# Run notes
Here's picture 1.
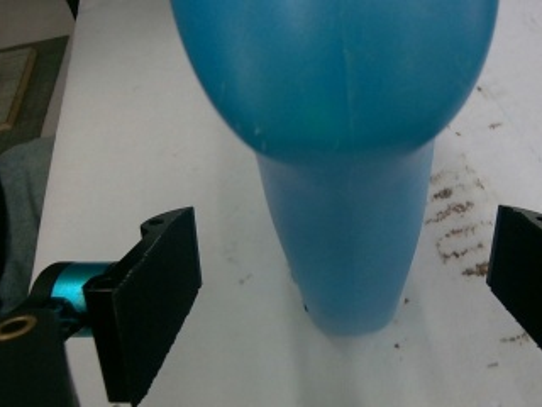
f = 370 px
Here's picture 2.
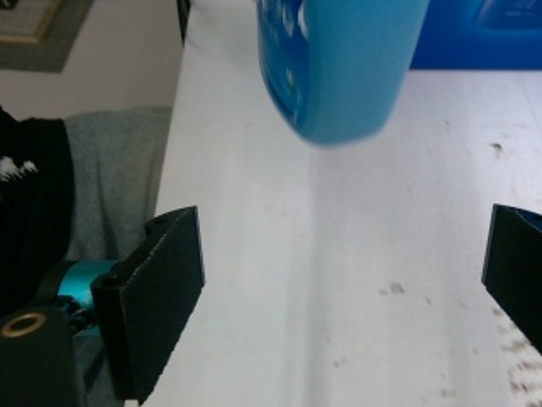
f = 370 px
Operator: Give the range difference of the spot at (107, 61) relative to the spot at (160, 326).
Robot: 120.5 centimetres.
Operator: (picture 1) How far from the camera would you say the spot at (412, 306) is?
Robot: 17.1 centimetres.
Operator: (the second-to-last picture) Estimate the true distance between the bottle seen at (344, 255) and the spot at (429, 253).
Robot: 11.4 centimetres.
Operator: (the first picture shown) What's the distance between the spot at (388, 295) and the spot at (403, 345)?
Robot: 5.8 centimetres.
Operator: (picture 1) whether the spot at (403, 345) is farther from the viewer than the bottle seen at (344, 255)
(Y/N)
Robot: Y.
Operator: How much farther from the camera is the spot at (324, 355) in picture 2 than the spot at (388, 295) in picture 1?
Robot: 9.7 centimetres.
